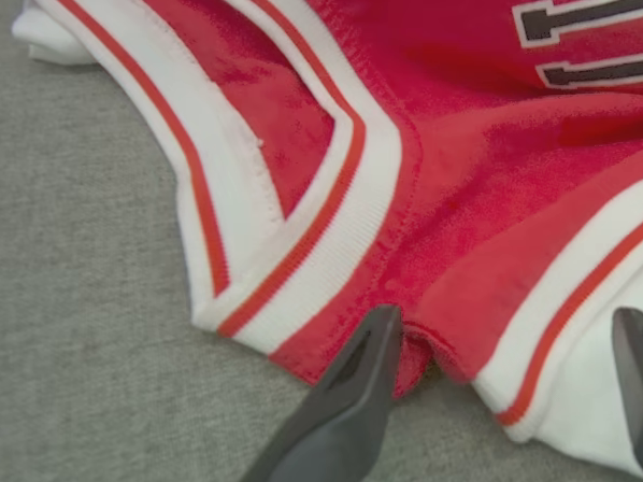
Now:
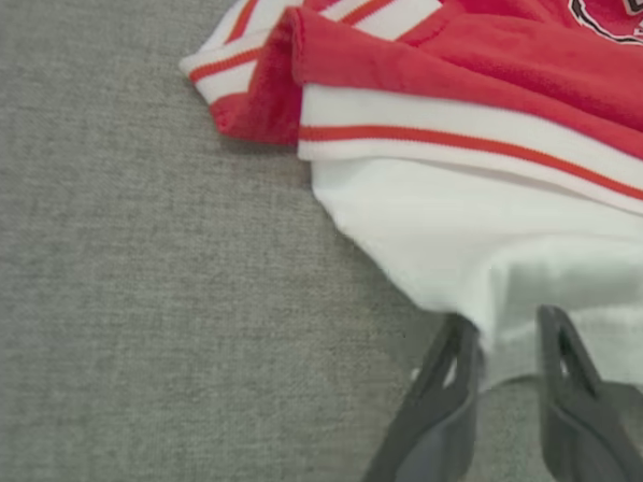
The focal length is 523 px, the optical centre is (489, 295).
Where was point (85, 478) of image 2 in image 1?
out of view
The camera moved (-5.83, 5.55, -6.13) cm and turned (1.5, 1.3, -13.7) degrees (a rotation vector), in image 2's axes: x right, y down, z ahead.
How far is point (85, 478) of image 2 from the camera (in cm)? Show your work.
Match in image 1: out of view, so can't triangulate
Depth by eye ~ 9.1 cm
